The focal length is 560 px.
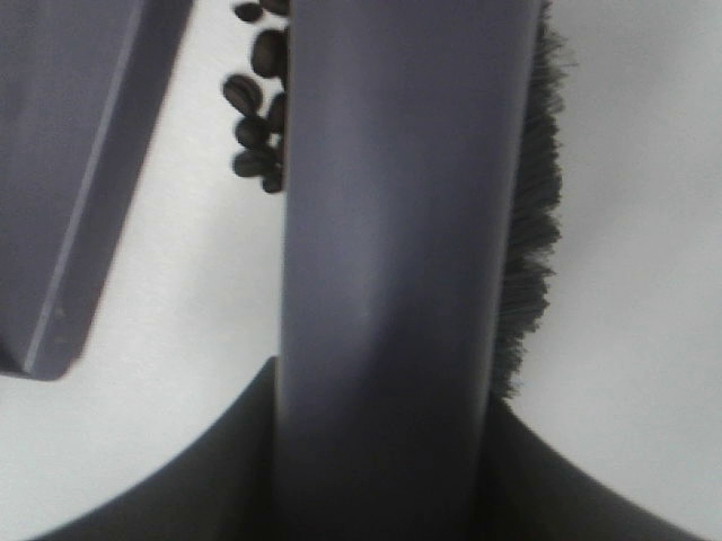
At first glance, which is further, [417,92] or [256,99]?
[256,99]

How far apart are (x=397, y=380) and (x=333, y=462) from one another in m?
0.016

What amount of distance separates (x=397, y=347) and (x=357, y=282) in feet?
0.035

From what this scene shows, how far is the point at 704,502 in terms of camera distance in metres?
0.172

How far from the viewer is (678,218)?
0.474 feet

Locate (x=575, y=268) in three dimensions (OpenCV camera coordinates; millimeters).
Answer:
(56, 5, 149)

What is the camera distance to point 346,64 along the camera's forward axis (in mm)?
73

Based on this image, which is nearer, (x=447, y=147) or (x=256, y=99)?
(x=447, y=147)

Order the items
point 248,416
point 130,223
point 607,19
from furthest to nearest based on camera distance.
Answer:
1. point 130,223
2. point 607,19
3. point 248,416

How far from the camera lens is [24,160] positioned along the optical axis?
152 mm

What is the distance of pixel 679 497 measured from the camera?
17.2 cm

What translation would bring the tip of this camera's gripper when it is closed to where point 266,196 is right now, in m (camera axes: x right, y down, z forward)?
(-0.026, -0.046, 0.033)

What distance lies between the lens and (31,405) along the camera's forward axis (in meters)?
0.173

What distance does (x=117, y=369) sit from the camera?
16.9cm

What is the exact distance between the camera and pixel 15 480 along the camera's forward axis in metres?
0.181

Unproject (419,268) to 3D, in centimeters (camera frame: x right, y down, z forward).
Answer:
(0.8, 0.2, 7.5)

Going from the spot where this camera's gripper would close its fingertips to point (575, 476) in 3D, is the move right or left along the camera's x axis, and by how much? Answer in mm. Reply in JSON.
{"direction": "right", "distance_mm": 28}

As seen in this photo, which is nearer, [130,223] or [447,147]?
[447,147]

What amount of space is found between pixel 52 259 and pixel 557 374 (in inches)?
5.68

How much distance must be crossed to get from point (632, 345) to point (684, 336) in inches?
0.55

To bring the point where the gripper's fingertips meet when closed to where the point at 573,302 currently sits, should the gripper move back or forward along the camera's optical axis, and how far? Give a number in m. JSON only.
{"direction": "forward", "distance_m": 0.031}

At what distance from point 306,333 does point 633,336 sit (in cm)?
11.1

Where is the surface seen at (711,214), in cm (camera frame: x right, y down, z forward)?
(8.8, -0.9, 14.4)

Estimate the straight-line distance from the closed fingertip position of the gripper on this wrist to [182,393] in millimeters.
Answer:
75

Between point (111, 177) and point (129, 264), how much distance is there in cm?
2.5

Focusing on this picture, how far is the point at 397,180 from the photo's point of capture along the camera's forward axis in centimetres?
7.3

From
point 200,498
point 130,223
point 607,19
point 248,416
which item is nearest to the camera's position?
point 200,498
